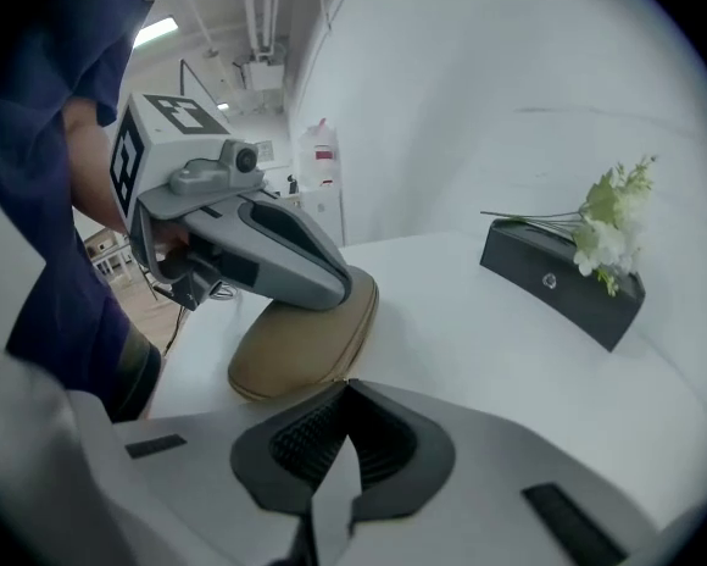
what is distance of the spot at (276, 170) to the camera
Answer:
About 4295mm from the camera.
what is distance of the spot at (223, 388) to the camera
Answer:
About 128mm from the camera.
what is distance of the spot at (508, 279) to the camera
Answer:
About 243mm from the camera.
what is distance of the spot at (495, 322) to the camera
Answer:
About 178mm from the camera.
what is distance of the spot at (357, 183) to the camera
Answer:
About 1058mm from the camera.
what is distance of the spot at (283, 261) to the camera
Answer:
About 90mm from the camera.
